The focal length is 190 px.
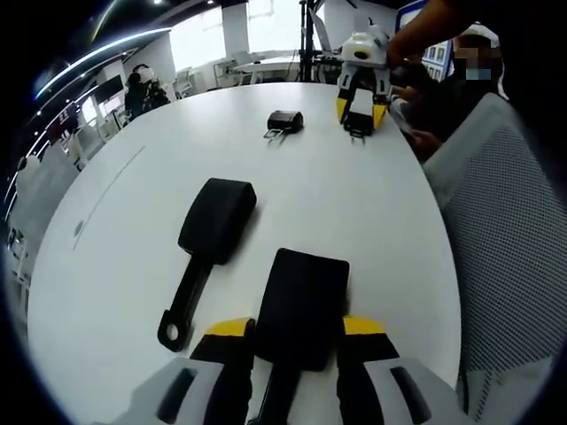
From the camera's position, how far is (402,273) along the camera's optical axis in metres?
0.14

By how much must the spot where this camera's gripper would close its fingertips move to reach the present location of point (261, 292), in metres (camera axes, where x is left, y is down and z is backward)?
(0.026, -0.009, -0.018)

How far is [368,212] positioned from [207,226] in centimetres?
14.6

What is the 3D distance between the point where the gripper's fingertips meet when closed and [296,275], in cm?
2.7

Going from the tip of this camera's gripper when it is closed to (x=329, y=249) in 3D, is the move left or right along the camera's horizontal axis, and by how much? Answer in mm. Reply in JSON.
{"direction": "right", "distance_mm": 27}

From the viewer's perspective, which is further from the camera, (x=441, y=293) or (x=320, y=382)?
(x=441, y=293)

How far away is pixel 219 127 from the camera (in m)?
0.30

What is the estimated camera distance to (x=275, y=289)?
0.370ft

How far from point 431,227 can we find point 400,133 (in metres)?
0.22

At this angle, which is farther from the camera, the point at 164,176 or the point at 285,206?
the point at 164,176

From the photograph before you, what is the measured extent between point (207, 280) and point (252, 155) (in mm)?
169

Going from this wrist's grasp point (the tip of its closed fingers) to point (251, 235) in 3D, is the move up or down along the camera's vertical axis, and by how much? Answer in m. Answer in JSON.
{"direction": "up", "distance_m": 0.050}

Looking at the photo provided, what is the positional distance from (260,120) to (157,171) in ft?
0.66

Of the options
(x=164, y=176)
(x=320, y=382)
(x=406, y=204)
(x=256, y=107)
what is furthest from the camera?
(x=256, y=107)

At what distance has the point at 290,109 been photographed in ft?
1.09

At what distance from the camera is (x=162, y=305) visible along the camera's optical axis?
124mm

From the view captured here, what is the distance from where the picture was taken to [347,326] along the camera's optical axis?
3.43 inches

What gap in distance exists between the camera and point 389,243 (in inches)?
6.01

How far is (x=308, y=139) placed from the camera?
0.25m

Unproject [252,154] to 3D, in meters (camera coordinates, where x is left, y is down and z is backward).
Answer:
(0.053, -0.096, -0.235)

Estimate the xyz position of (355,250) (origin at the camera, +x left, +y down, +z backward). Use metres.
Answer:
(-0.053, 0.020, -0.151)

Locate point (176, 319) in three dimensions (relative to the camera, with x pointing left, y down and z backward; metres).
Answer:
(0.090, 0.072, -0.113)

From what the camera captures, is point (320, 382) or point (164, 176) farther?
point (164, 176)

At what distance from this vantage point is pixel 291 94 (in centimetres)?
40.8

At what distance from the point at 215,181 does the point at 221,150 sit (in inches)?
4.47

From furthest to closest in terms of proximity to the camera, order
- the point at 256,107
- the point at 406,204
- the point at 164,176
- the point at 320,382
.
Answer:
the point at 256,107
the point at 164,176
the point at 406,204
the point at 320,382

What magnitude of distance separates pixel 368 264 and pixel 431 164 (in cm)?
21.1
